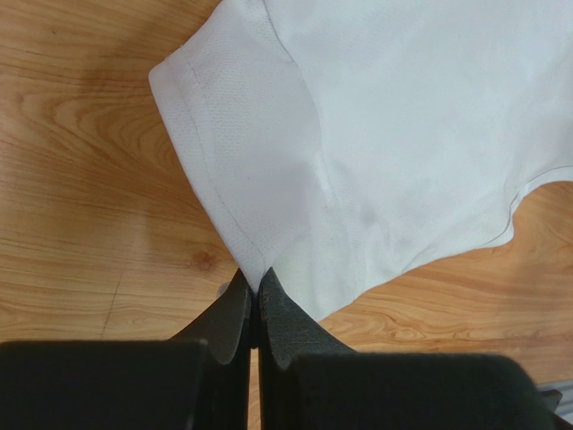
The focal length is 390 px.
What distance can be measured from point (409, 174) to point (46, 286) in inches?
8.41

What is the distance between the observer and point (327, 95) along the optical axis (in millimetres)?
206

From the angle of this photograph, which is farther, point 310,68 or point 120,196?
point 310,68

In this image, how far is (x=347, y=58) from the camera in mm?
204

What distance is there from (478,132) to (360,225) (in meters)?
0.117

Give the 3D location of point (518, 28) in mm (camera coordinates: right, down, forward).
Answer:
(157, -126, 273)

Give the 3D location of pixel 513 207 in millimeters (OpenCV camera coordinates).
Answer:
(189, -6, 337)

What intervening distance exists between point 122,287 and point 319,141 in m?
0.123

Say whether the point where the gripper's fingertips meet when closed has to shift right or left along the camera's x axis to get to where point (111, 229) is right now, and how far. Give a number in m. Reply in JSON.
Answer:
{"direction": "left", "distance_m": 0.066}

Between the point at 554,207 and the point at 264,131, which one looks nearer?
the point at 264,131

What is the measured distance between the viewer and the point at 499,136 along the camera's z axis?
0.296 meters

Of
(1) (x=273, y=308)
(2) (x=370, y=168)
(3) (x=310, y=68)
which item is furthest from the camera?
(2) (x=370, y=168)

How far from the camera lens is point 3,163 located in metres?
0.136

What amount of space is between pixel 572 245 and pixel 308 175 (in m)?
0.405

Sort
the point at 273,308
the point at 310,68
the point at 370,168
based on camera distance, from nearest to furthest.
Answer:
1. the point at 273,308
2. the point at 310,68
3. the point at 370,168

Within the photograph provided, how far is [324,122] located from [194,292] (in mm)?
113

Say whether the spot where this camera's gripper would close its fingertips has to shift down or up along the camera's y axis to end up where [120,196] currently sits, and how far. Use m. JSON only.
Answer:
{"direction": "up", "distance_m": 0.028}

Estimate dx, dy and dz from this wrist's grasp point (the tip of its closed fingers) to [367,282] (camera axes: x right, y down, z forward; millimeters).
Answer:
(65, 24, 111)

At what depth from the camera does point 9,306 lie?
0.152 m

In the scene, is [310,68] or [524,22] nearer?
[310,68]

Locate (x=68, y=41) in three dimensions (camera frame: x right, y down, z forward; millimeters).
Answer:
(-81, -64, 137)

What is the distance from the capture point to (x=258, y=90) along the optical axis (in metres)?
0.175

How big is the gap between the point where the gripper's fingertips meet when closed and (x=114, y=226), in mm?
69

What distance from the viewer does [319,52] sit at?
0.195m

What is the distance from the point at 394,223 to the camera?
261 millimetres

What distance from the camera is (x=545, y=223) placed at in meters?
0.403

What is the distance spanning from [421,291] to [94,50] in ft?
0.921
